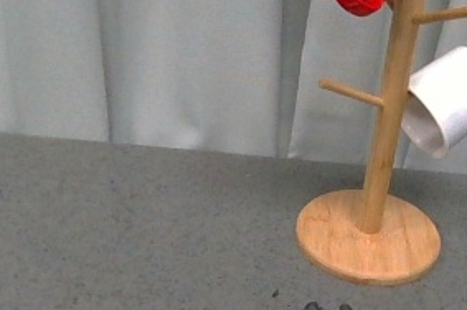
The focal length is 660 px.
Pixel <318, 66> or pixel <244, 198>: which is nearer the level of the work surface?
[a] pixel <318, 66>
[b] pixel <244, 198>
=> [b]
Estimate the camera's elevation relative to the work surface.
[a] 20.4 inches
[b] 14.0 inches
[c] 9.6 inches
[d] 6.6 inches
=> [b]
